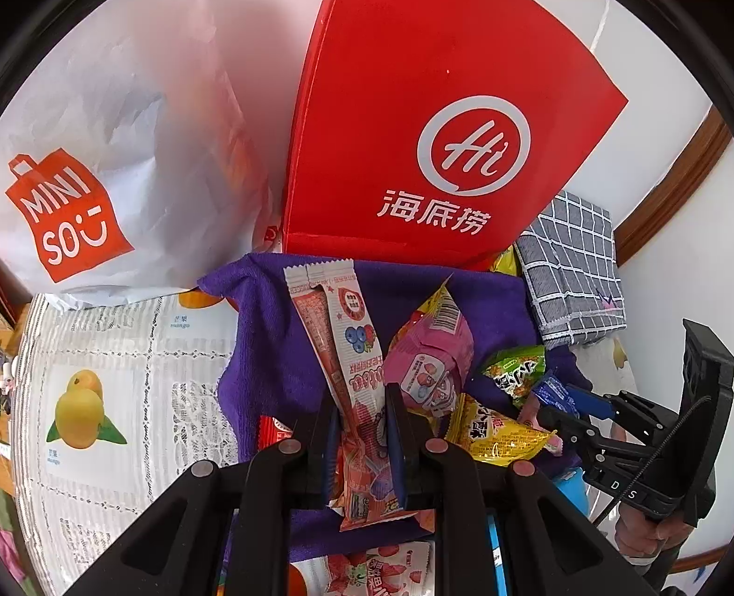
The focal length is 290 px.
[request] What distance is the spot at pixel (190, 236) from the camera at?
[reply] 0.158 meters.
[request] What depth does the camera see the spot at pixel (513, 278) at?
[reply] 0.291 meters.
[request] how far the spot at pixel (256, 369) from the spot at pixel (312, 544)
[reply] 0.115 meters.
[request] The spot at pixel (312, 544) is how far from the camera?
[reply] 0.114 meters.
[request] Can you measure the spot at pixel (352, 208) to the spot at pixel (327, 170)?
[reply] 0.039 meters.
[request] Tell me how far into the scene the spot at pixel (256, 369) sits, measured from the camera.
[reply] 0.168 meters.
